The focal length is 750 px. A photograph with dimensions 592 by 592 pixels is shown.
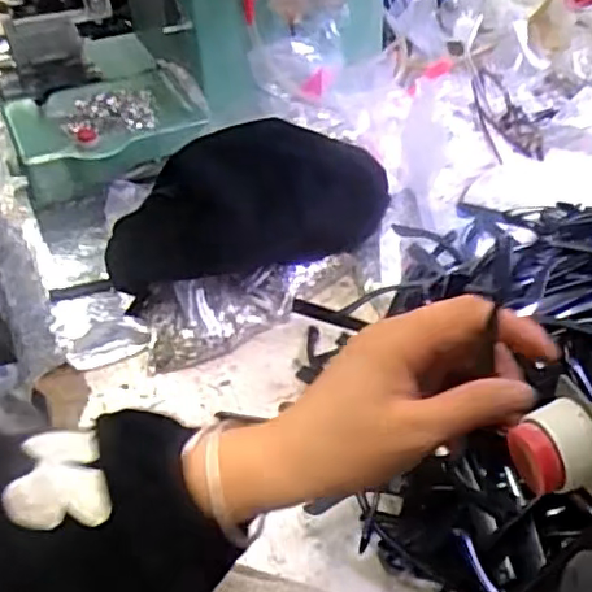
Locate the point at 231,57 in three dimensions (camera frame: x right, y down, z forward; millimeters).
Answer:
(-73, -270, 846)

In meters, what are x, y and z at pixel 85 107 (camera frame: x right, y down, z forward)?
(-0.249, -0.223, 0.885)

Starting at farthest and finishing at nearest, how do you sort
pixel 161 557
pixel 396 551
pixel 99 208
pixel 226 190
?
pixel 99 208, pixel 226 190, pixel 396 551, pixel 161 557

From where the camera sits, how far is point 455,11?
3.950ft

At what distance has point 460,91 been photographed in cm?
98.8

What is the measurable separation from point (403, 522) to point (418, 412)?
18.4 cm

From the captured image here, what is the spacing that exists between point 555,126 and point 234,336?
48.8cm

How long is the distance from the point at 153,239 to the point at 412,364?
0.355 metres

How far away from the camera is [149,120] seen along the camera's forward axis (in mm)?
878

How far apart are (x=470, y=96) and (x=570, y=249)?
48.6cm

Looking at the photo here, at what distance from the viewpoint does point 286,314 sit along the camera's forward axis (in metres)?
0.699

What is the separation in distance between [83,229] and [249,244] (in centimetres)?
22.2

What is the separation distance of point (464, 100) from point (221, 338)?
0.524 metres

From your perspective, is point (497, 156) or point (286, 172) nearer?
point (286, 172)

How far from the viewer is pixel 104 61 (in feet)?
3.406

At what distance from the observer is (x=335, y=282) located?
734 mm

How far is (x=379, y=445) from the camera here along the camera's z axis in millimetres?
351

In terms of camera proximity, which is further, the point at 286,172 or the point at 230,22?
the point at 230,22

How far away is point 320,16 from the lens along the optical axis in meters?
0.855

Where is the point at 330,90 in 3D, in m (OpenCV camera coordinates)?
(0.042, -0.250, 0.909)

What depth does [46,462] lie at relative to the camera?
1.277 ft

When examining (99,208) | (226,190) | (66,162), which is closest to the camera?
(226,190)

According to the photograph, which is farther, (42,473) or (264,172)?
(264,172)
